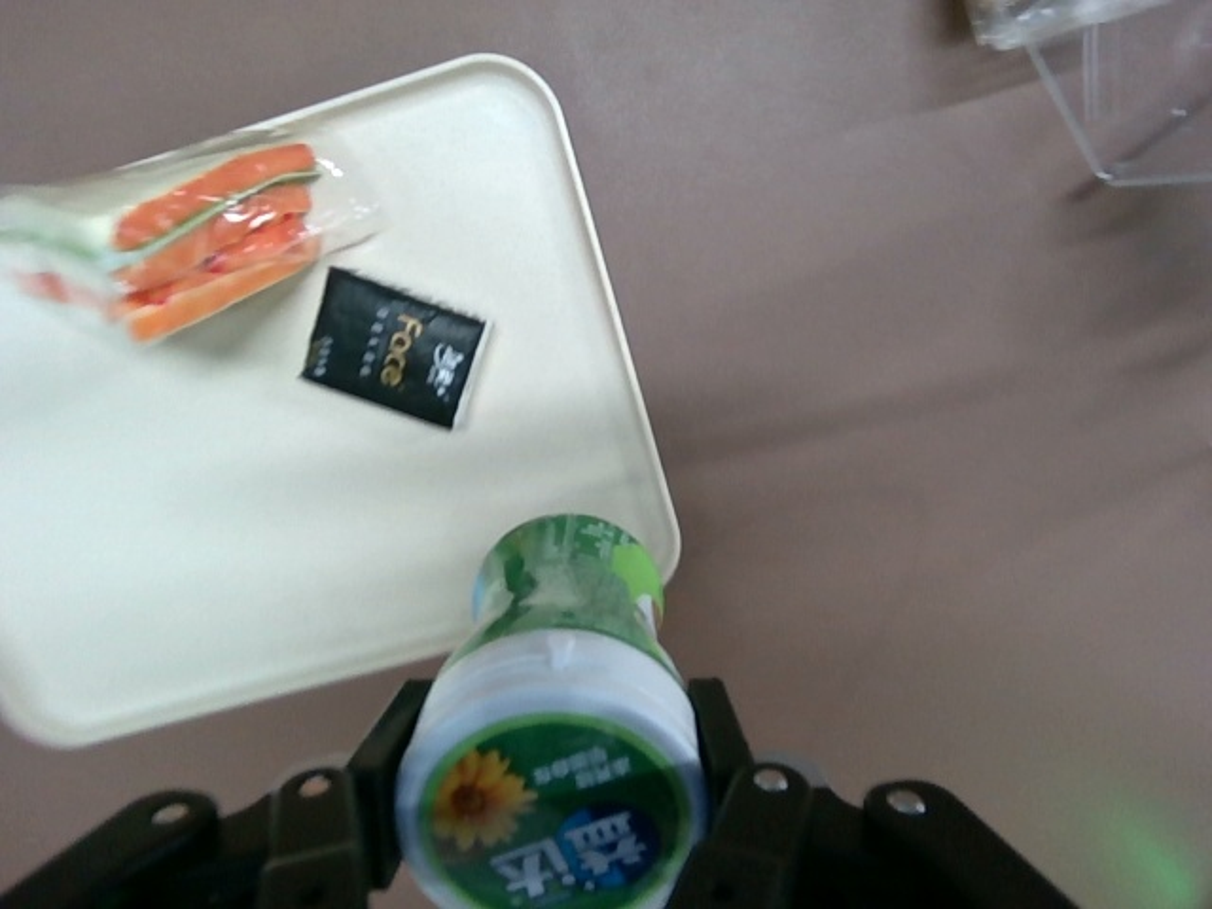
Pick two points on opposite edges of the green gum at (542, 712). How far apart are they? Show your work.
True size ≈ 4.6 cm
Edge pixels: (421, 712), (694, 712)
Apparent size = 694 - 421 = 273 px
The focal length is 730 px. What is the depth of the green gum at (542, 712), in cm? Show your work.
Distance = focal length · true size / apparent size = 730 · 4.6 / 273 = 12.3 cm
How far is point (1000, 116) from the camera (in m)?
0.325
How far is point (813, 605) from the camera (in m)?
0.390
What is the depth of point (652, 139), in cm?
32.8
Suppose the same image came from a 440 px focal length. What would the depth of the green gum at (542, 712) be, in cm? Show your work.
Distance = focal length · true size / apparent size = 440 · 4.6 / 273 = 7.4 cm
